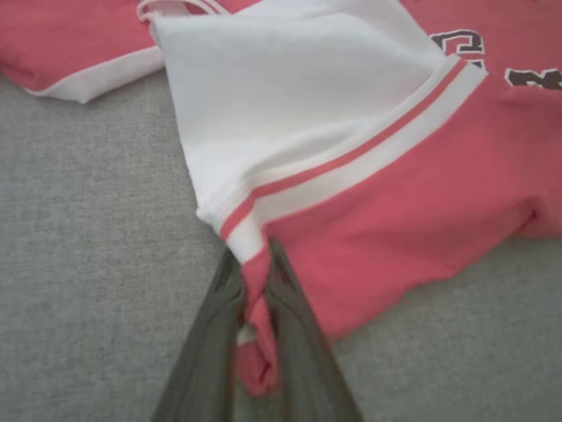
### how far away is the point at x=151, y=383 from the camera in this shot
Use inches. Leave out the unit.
3.1

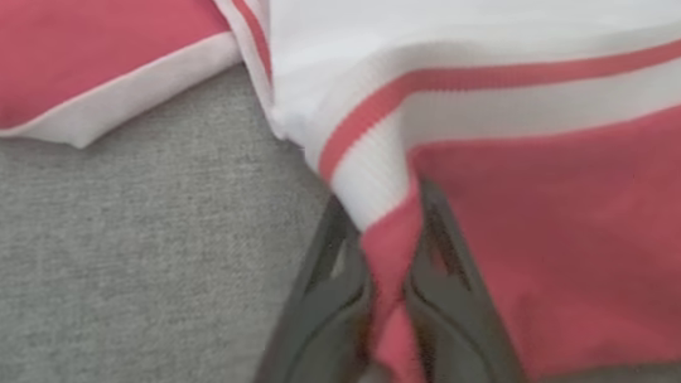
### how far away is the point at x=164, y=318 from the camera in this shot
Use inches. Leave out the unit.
5.0

